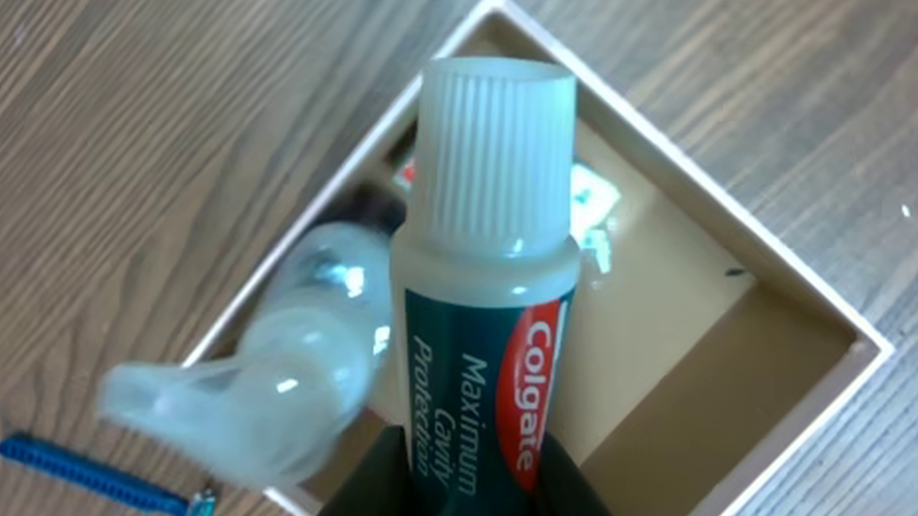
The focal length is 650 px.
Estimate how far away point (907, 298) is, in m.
0.326
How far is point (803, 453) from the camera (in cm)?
34.1
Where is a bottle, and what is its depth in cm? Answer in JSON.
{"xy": [483, 253], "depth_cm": 6.8}
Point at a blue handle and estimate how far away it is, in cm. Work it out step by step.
Location: (20, 449)
Edge pixels: (2, 441), (186, 512)
Size in the image = sqrt((186 - 2)^2 + (512 - 441)^2) = 197 px
Real size: about 10.1 cm
Depth = focal length * real size / size in the image = 650 * 10.1 / 197 = 33.3 cm
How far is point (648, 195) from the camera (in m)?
0.317
